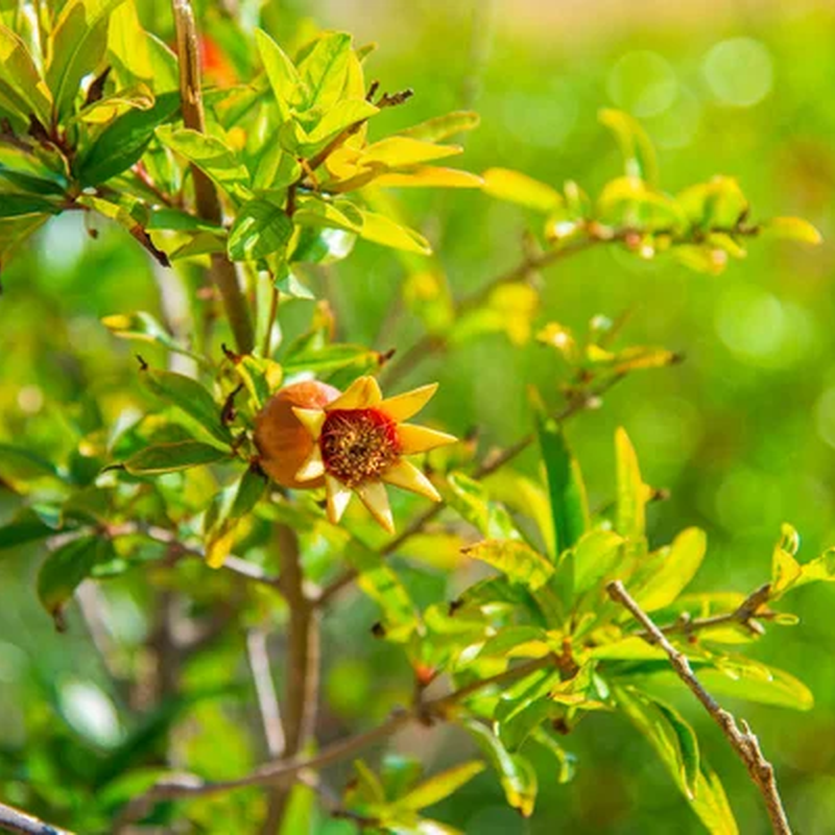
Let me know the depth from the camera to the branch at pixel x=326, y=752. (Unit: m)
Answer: Roughly 0.474 m.
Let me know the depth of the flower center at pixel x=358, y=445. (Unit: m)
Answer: Roughly 0.396 m.
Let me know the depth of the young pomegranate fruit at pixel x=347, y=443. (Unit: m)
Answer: Roughly 0.395 m.
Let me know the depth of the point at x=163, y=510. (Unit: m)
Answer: Roughly 0.461 m.
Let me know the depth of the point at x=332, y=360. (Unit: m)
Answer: Roughly 0.427 m.
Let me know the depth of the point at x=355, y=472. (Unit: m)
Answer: Roughly 0.395 m.
